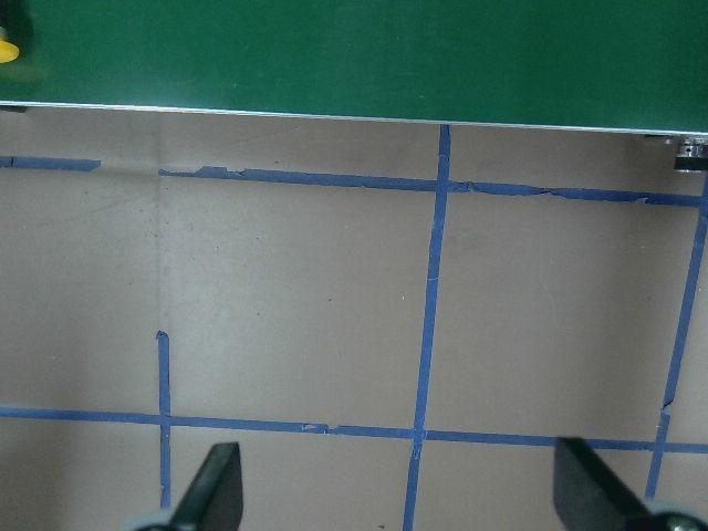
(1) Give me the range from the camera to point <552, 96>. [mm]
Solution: 371 mm
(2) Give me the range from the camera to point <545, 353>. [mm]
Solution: 483 mm
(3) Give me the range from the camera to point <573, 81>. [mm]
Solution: 369 mm
